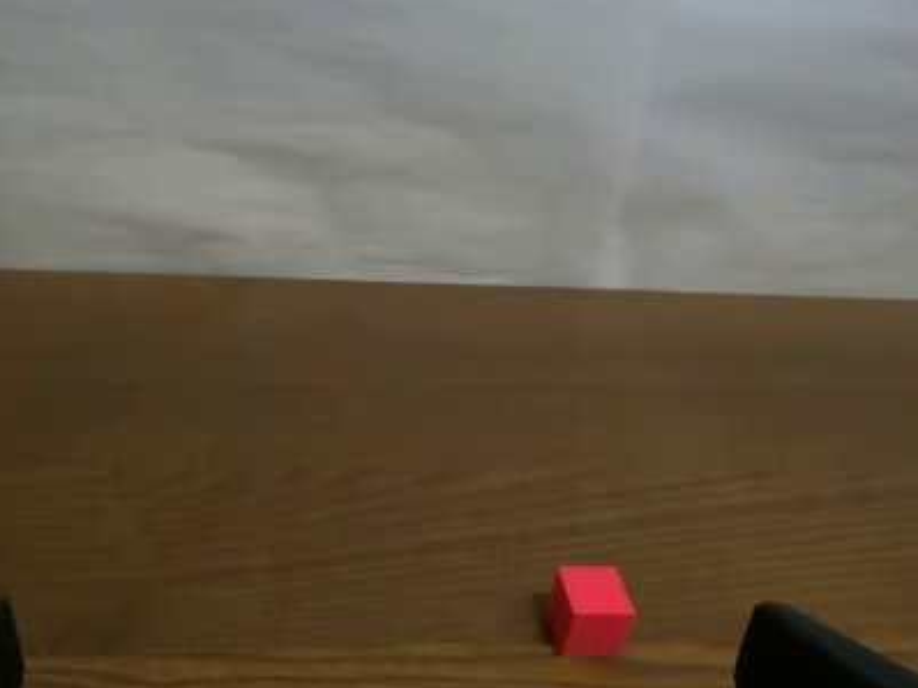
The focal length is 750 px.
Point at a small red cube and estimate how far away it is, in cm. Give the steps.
Position in the image: (593, 612)
Endpoints: (592, 566), (592, 654)
Size in pixels = 654 - 566 = 88 px
True size ≈ 3.6 cm
Depth = focal length · true size / size in pixels = 750 · 3.6 / 88 = 30.7 cm
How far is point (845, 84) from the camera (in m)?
0.592
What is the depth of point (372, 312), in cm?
59.6
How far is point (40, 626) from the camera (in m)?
0.310
